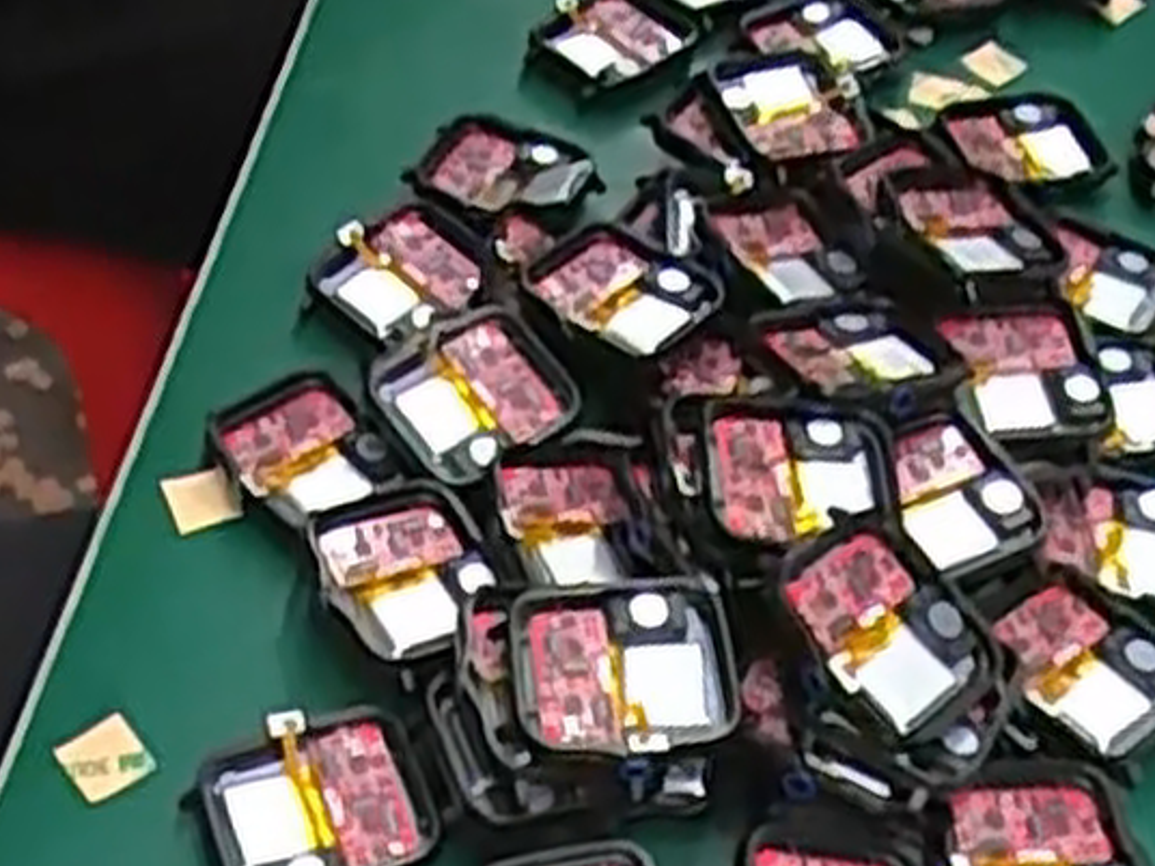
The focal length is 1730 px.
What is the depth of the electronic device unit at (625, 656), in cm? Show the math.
Opposite edges: (511, 666), (734, 668)
Real size: about 4.3 cm
Size in pixels = sqrt((734 - 511)^2 + (668 - 666)^2) = 223 px
Depth = focal length * real size / size in pixels = 1730 * 4.3 / 223 = 33.4 cm
